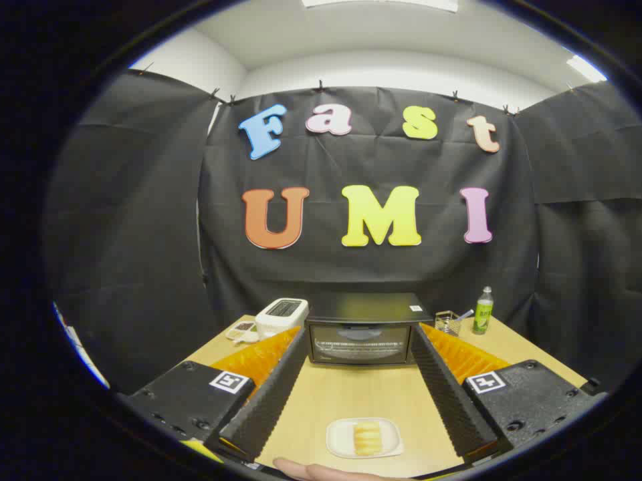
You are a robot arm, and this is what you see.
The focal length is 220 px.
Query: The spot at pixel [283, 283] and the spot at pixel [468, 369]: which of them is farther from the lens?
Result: the spot at pixel [283, 283]
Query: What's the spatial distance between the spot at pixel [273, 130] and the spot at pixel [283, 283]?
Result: 887 millimeters
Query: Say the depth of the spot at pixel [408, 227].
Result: 883 millimeters
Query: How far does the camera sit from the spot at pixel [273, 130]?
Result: 1014 millimeters
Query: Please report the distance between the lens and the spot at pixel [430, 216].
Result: 874 millimeters
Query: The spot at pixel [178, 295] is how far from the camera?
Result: 806 millimeters
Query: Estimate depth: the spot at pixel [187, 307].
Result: 836 millimeters
